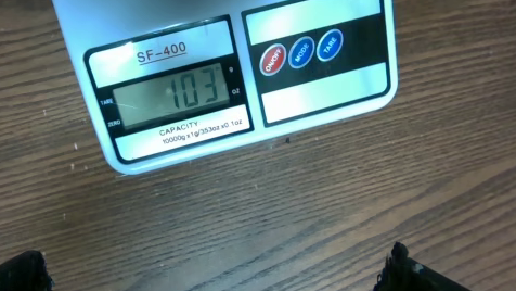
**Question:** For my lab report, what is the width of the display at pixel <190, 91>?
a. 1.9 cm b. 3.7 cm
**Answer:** a

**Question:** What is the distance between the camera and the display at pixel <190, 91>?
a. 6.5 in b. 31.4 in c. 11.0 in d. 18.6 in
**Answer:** a

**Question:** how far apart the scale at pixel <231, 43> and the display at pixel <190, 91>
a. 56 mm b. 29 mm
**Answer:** b

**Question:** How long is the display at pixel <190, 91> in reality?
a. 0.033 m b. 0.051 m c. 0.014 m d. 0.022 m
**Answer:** b

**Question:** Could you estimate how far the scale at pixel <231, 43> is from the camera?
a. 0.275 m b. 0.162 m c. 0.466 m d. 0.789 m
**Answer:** b

